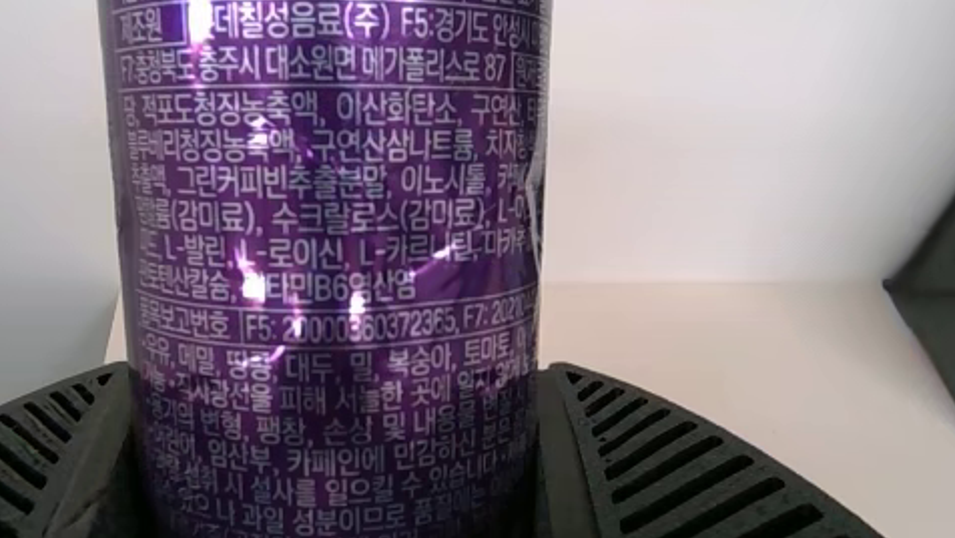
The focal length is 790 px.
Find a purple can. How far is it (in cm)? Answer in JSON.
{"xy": [326, 17], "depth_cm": 8.0}
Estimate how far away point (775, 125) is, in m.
0.403
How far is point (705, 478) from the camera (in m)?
0.093
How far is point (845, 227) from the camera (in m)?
0.461
